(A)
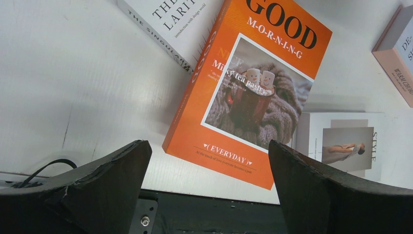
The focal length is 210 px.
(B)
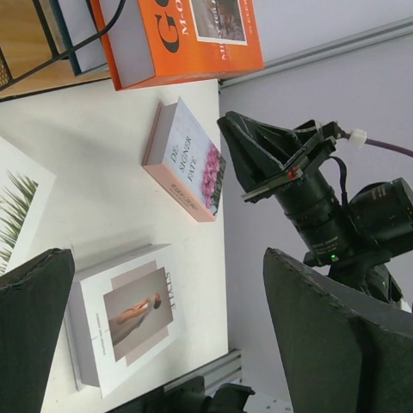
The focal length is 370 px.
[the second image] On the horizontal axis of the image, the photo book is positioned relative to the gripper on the left.
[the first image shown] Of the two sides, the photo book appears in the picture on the right.
